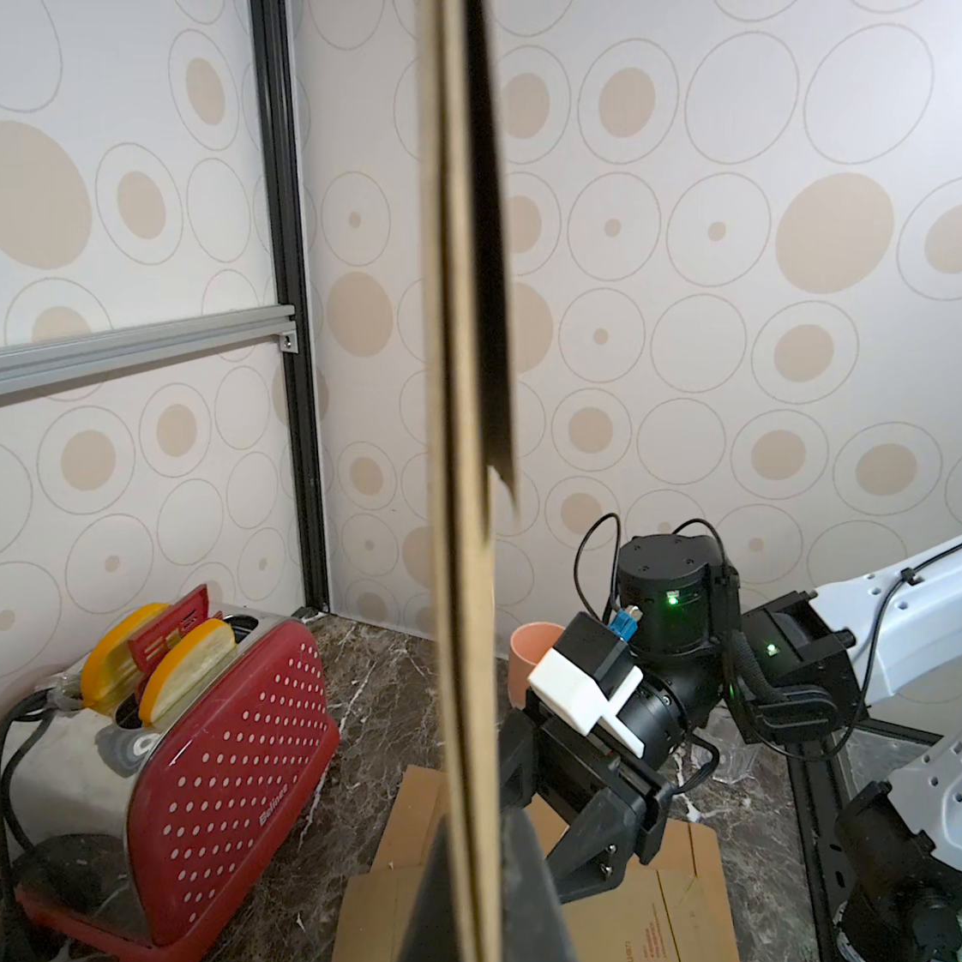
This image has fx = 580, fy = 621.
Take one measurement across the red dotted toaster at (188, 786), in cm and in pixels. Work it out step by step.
Real size ≈ 21.5 cm
Edges: (77, 711), (277, 847)
Apparent size = √((277 - 77)² + (847 - 711)²) = 242 px
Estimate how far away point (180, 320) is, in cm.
65.5
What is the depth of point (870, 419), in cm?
64.2
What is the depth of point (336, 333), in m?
0.830
